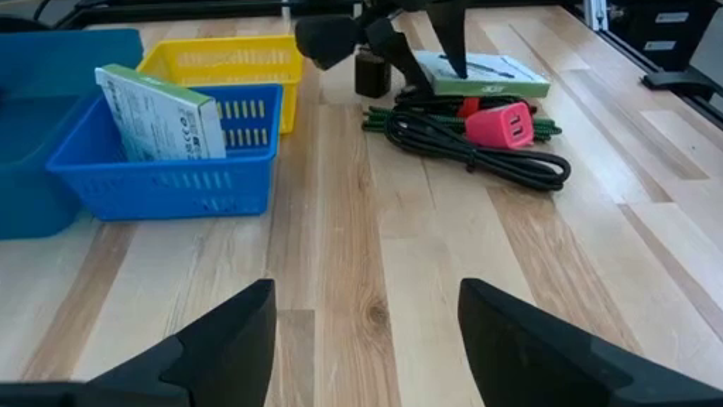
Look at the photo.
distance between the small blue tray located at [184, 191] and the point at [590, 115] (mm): 385
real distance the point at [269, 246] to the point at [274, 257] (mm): 12
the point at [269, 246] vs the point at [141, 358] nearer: point at [141, 358]
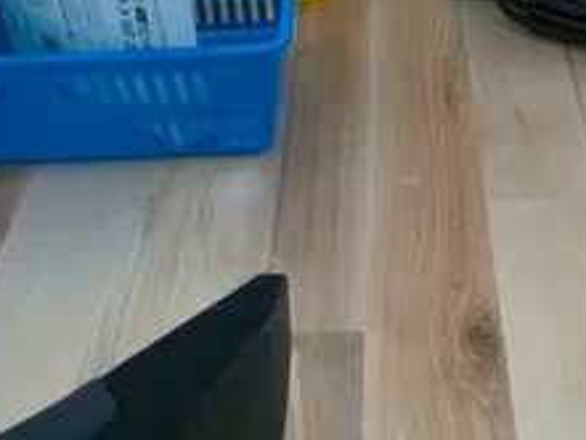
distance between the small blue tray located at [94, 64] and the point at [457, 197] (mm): 139
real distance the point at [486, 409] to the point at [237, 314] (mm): 177
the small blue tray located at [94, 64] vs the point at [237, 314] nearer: point at [237, 314]
